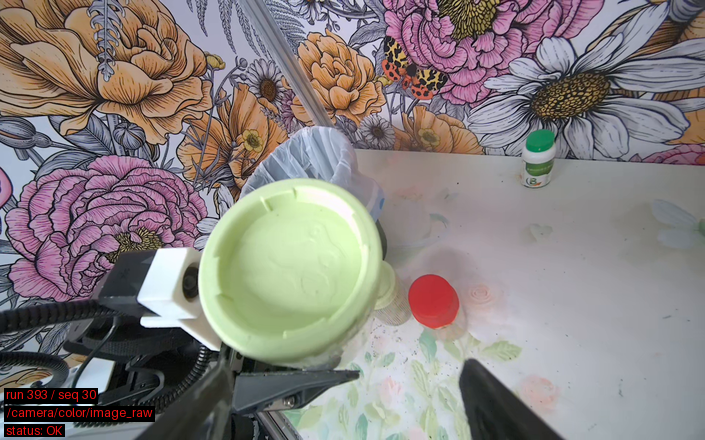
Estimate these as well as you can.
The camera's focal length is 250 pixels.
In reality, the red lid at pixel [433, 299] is sixty-eight millimetres wide.
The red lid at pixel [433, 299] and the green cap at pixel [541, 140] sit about three hundred thirty-six millimetres from each other.
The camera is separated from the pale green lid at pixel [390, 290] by three hundred ninety-four millimetres.
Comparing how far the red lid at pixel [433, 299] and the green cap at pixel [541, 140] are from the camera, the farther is the green cap.
